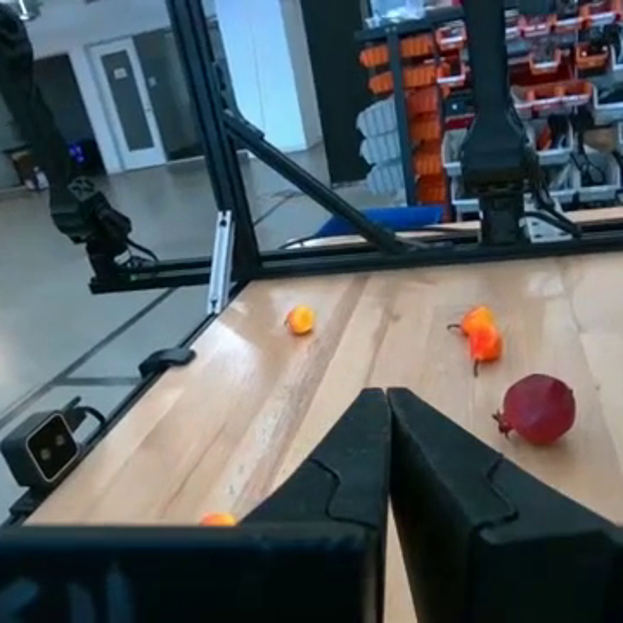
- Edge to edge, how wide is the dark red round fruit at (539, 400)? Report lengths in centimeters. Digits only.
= 4.9
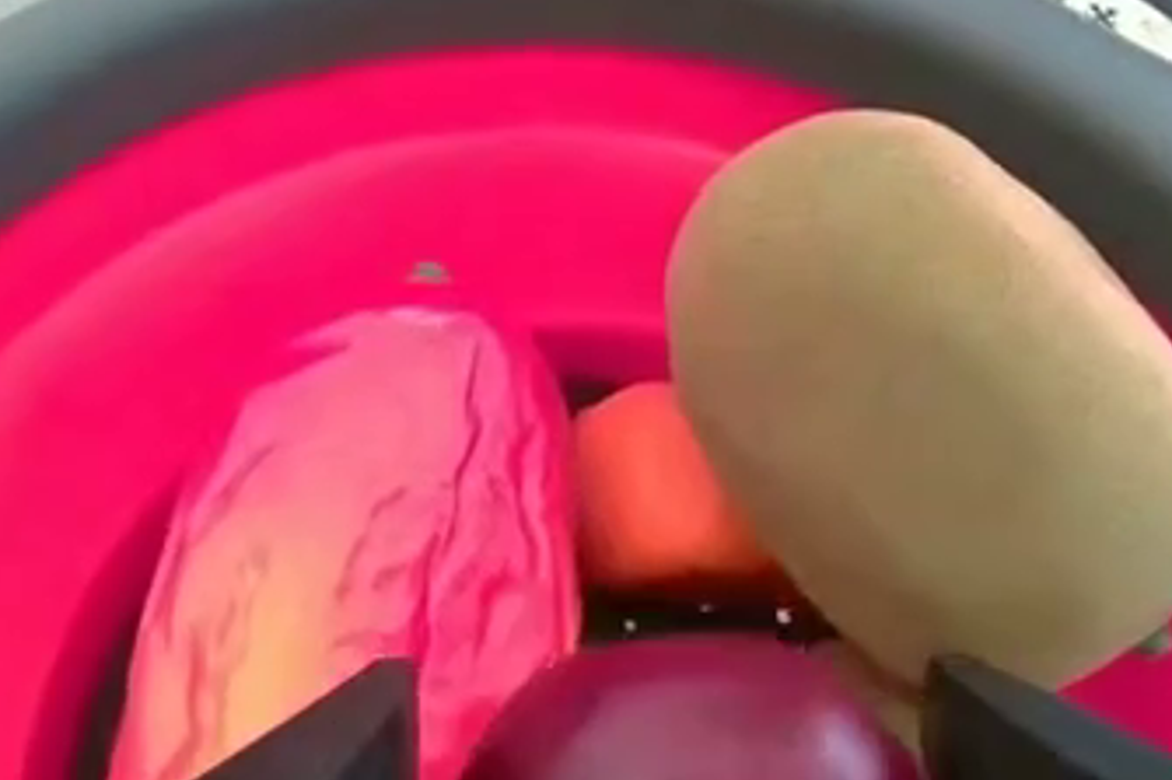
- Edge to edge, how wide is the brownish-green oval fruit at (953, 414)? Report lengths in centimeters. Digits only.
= 4.4
